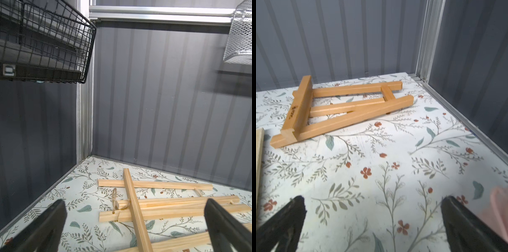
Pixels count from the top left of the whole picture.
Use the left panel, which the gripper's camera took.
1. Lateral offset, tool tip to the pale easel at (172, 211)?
3.4 in right.
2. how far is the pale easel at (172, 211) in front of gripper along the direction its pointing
5.6 in.
